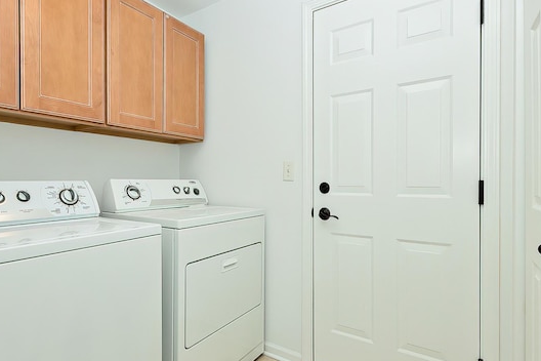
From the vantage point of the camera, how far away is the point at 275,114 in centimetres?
192

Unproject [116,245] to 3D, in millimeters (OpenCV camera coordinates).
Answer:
(-570, 241, 1099)

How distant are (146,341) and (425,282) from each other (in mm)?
1296

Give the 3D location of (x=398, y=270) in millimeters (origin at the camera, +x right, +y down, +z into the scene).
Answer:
(646, 457, 1527)

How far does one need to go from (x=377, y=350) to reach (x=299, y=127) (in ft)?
4.25

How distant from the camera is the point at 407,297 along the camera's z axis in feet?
4.92

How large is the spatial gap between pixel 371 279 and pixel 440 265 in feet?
1.11

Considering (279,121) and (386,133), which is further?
(279,121)

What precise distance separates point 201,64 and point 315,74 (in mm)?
870

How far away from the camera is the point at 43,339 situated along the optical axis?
89cm

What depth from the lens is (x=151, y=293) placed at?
121 cm

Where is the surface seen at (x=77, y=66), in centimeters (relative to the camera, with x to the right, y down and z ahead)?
(-93, -55, 147)

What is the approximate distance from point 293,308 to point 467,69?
1.54m

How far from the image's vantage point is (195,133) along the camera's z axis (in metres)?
2.13

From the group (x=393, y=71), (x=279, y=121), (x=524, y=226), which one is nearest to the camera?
(x=524, y=226)

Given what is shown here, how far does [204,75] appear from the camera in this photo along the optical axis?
2.23 meters

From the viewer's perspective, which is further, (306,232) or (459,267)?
(306,232)

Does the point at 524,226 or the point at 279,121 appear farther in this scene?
the point at 279,121

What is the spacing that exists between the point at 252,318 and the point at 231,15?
1992mm

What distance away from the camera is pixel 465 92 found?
1.39 meters

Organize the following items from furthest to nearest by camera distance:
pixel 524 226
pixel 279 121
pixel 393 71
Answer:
1. pixel 279 121
2. pixel 393 71
3. pixel 524 226

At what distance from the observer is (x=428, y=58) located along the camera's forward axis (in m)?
1.47

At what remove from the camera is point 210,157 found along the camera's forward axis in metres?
2.21
